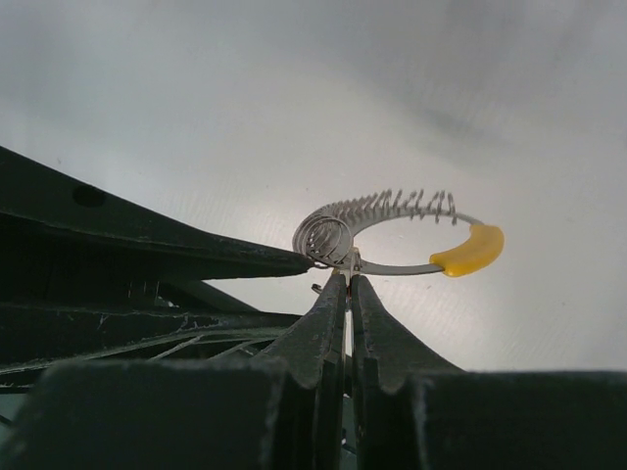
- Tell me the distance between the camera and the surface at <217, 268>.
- 17 cm
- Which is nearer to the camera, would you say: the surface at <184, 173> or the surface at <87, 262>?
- the surface at <87, 262>
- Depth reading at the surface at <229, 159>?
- 39 cm
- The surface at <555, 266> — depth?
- 32 cm
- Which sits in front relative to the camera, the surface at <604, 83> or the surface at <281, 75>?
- the surface at <604, 83>
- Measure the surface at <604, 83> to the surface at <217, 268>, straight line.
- 29 cm
